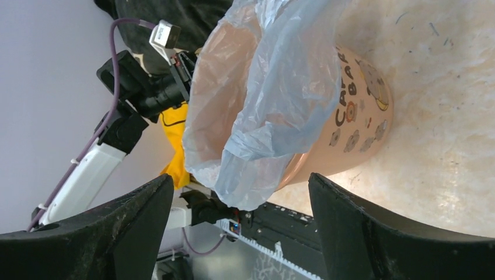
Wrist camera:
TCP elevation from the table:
13.7 in.
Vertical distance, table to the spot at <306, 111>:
10.6 in.
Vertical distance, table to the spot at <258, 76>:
11.5 in.
